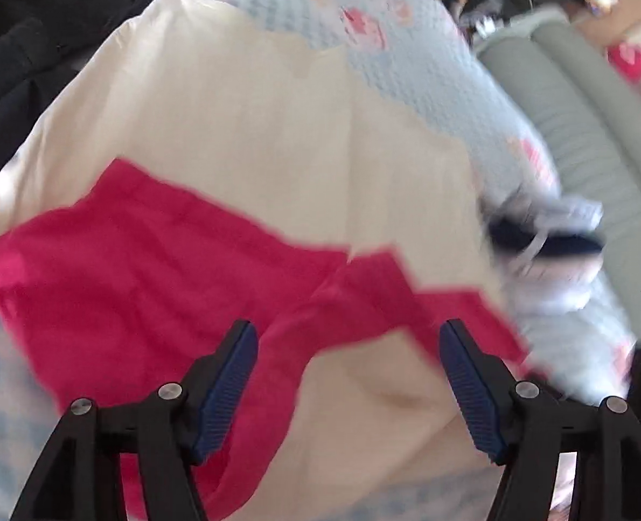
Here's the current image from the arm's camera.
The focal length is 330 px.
the spot at pixel (x=109, y=144) depth estimate: 17 cm
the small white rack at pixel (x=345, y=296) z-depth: no small white rack in this image
cream cloth position in the image: (x=245, y=107)
bright pink garment (x, y): (x=148, y=257)
